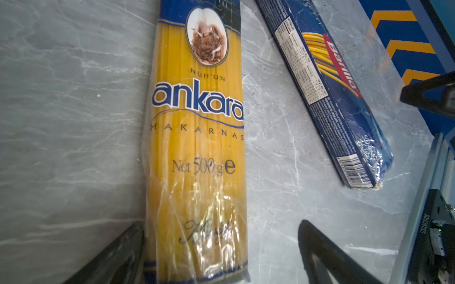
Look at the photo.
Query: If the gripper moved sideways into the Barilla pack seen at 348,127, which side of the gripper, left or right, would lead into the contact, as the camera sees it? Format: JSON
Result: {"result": "right"}
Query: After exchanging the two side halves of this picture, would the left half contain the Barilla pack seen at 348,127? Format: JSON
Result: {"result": "yes"}
